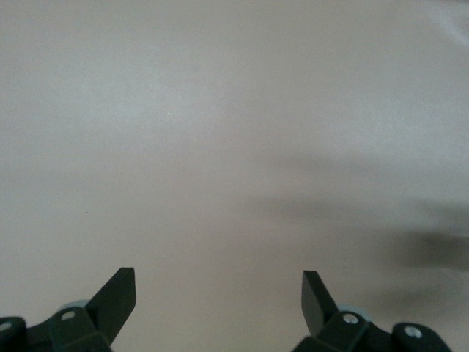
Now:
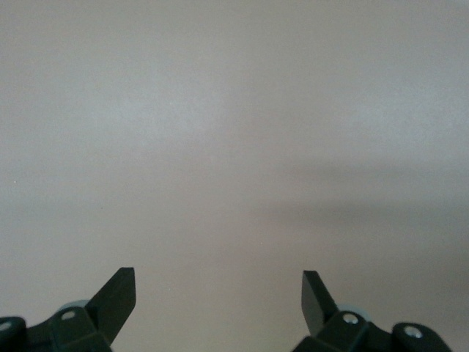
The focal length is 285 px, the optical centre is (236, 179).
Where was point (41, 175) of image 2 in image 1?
[26, 173]
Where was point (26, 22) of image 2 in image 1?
[21, 11]
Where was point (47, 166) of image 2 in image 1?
[33, 164]
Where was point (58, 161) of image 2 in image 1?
[46, 160]
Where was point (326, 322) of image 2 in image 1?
on the gripper
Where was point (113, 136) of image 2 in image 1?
[106, 140]
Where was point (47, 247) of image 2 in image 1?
[27, 247]
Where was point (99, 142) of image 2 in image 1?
[90, 145]
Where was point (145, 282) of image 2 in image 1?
hidden
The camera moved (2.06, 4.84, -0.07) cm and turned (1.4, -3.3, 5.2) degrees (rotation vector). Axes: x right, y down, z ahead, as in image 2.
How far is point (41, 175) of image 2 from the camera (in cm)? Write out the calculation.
In image 1: (26, 173)
Lens distortion: small
Without the rotation = (26, 173) rotated by (-1.4, 3.3, -5.2) degrees = (51, 198)
Parallax in y = 198 - 175 = 23 px
Pixels from centre = 198 - 179 = 19 px
Depth = (focal length * move down - pixels from centre * move ahead) / parallax = (285 * 4.84 - 19 * (-0.07)) / 23 = (1379.4 - (-1.33)) / 23 = 1380.73 / 23 = 60.0 cm
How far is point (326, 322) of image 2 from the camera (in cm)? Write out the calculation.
In image 1: it moves with the camera, so can't triangulate
Depth ~ 11.3 cm
